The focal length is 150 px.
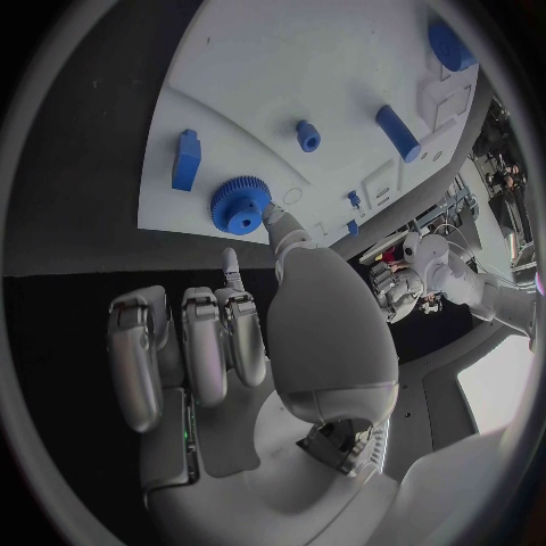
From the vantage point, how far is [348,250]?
0.52 meters

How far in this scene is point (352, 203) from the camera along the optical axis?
19.0 cm

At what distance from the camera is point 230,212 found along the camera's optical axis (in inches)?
4.94

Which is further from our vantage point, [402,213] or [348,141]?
[402,213]

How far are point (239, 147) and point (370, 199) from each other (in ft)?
0.71

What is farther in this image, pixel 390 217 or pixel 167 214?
pixel 390 217

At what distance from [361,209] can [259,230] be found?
0.577ft

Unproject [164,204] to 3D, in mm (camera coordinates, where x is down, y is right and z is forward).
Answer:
(-47, -88, 107)

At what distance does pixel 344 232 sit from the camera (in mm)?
325

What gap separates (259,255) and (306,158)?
0.20 metres

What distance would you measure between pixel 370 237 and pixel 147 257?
60.8 cm

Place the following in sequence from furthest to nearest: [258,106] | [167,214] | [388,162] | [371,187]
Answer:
[371,187]
[388,162]
[167,214]
[258,106]

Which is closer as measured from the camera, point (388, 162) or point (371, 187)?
point (388, 162)

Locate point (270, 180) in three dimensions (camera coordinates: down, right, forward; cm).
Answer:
(-6.8, 0.1, 13.0)

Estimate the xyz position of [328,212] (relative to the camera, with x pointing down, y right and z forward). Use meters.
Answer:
(-0.076, 0.091, 0.218)

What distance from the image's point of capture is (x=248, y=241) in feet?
0.75

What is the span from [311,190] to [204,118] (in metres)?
0.13

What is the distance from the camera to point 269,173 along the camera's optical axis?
0.12 meters

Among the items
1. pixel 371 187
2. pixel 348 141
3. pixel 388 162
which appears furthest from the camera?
pixel 371 187

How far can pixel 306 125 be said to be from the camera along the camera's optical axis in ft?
0.24

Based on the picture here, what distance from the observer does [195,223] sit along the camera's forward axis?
0.467 ft

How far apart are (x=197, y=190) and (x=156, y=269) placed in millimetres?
137

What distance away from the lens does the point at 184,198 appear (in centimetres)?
11.2
